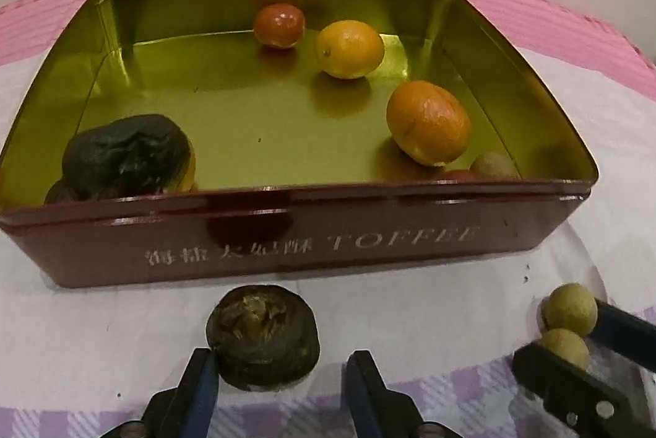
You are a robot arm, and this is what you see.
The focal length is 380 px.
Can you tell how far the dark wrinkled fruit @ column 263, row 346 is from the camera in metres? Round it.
Depth: 0.11 meters.
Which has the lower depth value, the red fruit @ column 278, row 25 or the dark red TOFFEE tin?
The dark red TOFFEE tin is in front.
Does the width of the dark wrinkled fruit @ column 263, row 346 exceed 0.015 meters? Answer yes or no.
yes
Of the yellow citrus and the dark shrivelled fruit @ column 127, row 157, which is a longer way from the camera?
My answer is the yellow citrus.
